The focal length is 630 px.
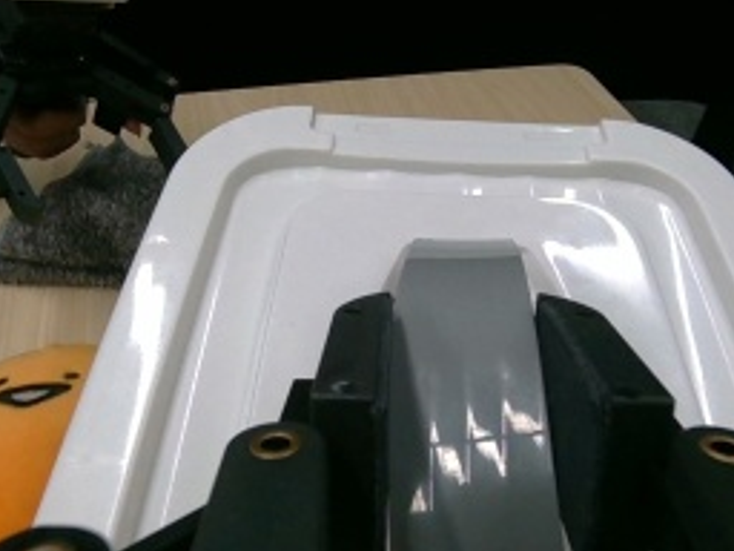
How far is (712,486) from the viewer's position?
6.0cm

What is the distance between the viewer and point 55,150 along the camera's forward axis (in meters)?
0.431

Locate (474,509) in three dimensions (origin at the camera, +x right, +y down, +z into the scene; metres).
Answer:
(0.014, 0.030, 0.079)

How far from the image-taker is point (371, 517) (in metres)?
0.074

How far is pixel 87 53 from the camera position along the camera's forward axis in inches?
15.29

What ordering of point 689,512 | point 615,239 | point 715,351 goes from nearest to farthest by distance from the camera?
point 689,512
point 715,351
point 615,239

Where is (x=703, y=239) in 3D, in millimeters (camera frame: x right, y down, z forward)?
(94, -10, 168)

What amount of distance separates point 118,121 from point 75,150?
0.157 m

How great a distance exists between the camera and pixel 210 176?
177 mm

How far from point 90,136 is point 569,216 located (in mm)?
486

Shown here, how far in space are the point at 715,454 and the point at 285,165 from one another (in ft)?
0.479

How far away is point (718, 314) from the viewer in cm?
15.5

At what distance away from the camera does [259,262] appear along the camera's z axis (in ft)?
0.541

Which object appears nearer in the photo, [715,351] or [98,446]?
[98,446]

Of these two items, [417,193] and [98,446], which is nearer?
[98,446]

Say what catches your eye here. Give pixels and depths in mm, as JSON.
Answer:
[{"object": "handle", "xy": [468, 443], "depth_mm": 84}, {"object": "lid", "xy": [253, 271], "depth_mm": 163}]

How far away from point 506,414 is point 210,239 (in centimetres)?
10.3

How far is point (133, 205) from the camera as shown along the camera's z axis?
1.412 feet
